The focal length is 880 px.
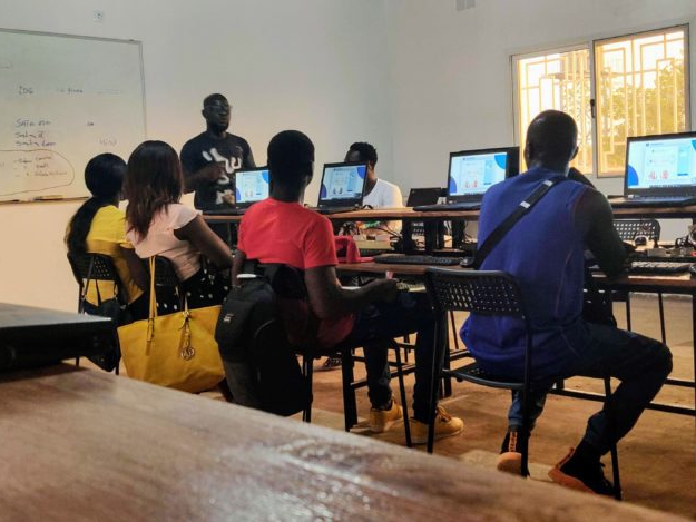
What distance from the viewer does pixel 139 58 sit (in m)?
6.27

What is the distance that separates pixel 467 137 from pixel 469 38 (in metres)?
0.84

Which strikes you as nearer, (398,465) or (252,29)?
(398,465)

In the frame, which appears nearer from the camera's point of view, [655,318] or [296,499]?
[296,499]

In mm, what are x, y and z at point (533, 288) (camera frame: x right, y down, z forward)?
(508, 76, 2394)

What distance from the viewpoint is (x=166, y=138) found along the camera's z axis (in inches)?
255

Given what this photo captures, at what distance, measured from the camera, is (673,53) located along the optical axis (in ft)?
20.5

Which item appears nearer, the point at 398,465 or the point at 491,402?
the point at 398,465

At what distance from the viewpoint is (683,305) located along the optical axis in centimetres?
643

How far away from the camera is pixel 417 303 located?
3.17 m

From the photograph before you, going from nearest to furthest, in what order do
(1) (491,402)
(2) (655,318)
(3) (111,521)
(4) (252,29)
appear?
(3) (111,521)
(1) (491,402)
(2) (655,318)
(4) (252,29)

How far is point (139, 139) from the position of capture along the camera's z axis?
6.25 m

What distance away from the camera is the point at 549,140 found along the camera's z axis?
2562 mm

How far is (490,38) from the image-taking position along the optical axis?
7317 mm

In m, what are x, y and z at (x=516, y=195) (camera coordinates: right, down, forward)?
(0.47, -0.18, 2.45)

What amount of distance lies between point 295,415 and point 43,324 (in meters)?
2.88

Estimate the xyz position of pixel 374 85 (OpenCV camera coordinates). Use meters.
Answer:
(0.24, -1.59, 7.97)

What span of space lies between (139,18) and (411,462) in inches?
247

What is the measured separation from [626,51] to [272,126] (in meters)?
2.80

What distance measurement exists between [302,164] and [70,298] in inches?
148

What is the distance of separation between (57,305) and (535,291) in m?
4.43

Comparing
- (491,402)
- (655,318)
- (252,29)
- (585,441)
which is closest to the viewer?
(585,441)

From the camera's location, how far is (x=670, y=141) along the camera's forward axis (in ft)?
11.1
